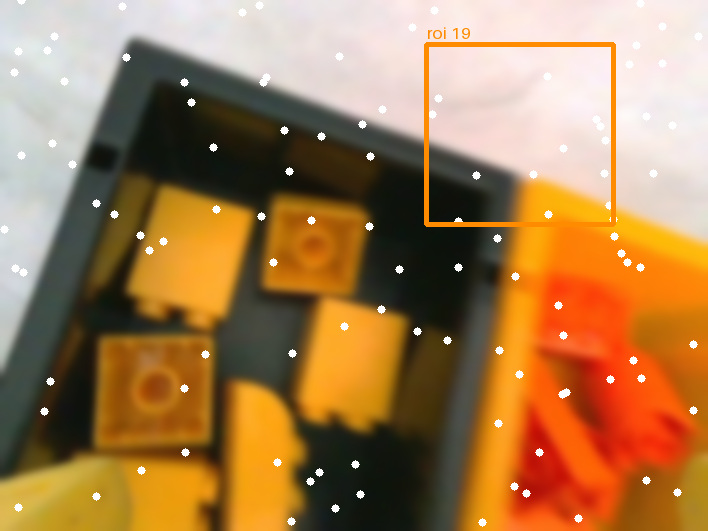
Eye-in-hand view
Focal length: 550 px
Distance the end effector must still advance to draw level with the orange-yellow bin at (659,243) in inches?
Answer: 4.2 inches
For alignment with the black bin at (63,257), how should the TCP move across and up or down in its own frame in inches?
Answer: left 3.2 inches, up 0.8 inches
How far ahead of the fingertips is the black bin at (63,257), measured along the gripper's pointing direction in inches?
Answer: 2.1 inches
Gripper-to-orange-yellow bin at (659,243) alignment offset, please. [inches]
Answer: right 3.5 inches, up 0.0 inches
